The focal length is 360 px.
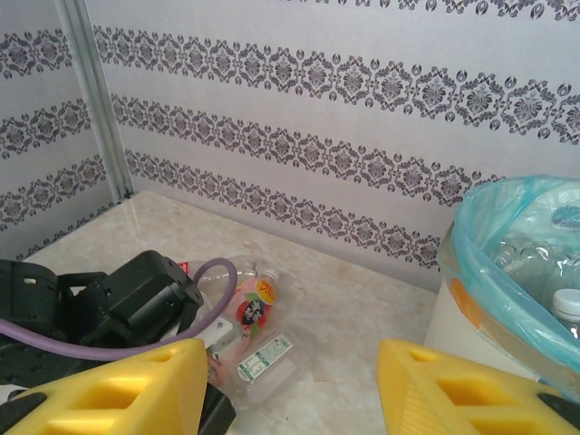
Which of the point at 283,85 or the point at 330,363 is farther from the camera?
the point at 283,85

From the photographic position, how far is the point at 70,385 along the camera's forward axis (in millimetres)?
67

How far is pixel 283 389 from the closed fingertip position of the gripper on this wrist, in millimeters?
445

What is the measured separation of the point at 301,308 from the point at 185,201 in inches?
16.69

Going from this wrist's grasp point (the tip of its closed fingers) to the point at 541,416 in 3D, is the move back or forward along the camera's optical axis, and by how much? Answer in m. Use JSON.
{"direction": "back", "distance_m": 0.036}

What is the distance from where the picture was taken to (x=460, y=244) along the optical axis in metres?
0.290

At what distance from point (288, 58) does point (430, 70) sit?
22.0 centimetres

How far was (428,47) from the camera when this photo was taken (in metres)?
0.476

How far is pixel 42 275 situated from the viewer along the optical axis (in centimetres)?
26.7

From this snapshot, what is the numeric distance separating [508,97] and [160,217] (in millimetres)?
700

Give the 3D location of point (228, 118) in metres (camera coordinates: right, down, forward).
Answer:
(-0.118, -0.198, 0.683)

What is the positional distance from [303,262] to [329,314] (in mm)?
134

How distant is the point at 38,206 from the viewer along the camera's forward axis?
2.472 ft

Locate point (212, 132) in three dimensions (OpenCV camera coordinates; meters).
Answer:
(-0.157, -0.179, 0.720)

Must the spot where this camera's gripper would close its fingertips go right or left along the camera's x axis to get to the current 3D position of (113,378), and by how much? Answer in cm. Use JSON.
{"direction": "left", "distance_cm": 3.6}

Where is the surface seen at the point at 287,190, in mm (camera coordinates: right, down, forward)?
(-5, -60, 708)

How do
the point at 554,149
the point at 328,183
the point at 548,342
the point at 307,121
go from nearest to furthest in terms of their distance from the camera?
the point at 548,342 → the point at 554,149 → the point at 307,121 → the point at 328,183

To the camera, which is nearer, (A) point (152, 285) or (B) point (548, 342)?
(B) point (548, 342)

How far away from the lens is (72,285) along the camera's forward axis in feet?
0.967

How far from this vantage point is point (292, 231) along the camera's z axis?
2.481 ft

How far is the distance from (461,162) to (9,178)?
82.0 centimetres

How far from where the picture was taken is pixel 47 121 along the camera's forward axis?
0.720m

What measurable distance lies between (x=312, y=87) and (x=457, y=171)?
0.864 ft

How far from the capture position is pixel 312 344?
1.807ft

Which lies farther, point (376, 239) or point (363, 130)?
point (376, 239)

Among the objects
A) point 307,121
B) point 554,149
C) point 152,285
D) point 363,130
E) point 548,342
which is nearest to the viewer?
point 548,342

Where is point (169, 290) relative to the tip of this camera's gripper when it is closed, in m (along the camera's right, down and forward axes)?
(-0.098, 0.021, 0.195)
